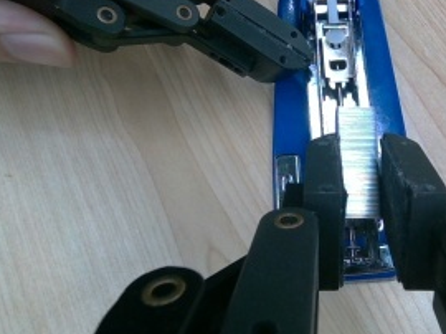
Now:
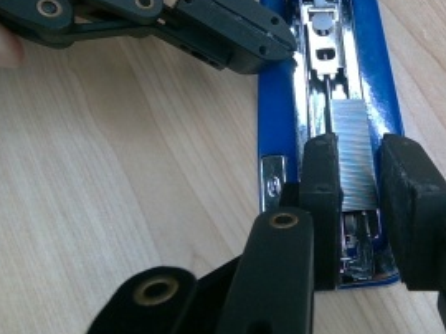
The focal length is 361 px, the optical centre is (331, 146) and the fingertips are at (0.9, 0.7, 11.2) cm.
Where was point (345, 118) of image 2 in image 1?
[355, 124]
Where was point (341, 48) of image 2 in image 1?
[351, 60]
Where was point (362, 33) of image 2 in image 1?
[370, 49]
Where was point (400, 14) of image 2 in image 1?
[403, 33]
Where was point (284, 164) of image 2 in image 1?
[297, 163]
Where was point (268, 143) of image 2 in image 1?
[282, 145]
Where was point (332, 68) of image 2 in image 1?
[343, 77]
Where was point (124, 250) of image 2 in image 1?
[145, 241]
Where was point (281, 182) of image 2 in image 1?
[293, 181]
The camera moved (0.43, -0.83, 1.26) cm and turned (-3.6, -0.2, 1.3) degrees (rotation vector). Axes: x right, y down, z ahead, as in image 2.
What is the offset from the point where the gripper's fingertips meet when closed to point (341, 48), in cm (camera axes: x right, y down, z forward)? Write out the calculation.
Same point in image 1: (351, 60)
Lens distortion: small
Corrected for the turn = (351, 60) rotated by (3.6, 0.2, -1.3) degrees = (350, 35)
Parallax in y = 35 − 48 = -13 px
Pixels from centre = 35 − 146 = -111 px
Depth = (focal length × move down − pixels from centre × move ahead) / parallax = (361 × (-0.83) − (-111) × 1.26) / (-13) = (-299.63 − (-139.86)) / (-13) = -159.77 / (-13) = 12.3 cm
Right of the camera = (x − centre x) × depth / focal length = (341 − 331) × 12.3 / 361 = 0.3 cm
Down from the camera = (y − centre y) × depth / focal length = (48 − 146) × 12.3 / 361 = -3.3 cm
From the fingertips = (right, down, depth) − fingertips = (0.3, -3.3, 12.3) − (0.9, 0.7, 11.2) = (-0.6, -4.0, 1.1) cm
If I closed now, would that point be between the fingertips? no
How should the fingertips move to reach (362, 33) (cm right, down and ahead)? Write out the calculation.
Same point in image 1: (370, 49)
Lens distortion: small
Corrected for the turn = (370, 49) rotated by (3.6, 0.2, -1.3) degrees = (370, 23)
Parallax in y = 23 − 33 = -10 px
Pixels from centre = 23 − 146 = -123 px
Depth = (focal length × move down − pixels from centre × move ahead) / parallax = (361 × (-0.83) − (-123) × 1.26) / (-10) = (-299.63 − (-154.98)) / (-10) = -144.65 / (-10) = 14.5 cm
Right of the camera = (x − centre x) × depth / focal length = (362 − 331) × 14.5 / 361 = 1.2 cm
Down from the camera = (y − centre y) × depth / focal length = (33 − 146) × 14.5 / 361 = -4.5 cm
From the fingertips = (right, down, depth) − fingertips = (1.2, -4.5, 14.5) − (0.9, 0.7, 11.2) = (0.3, -5.2, 3.3) cm
If I closed now, would that point be between the fingertips? no
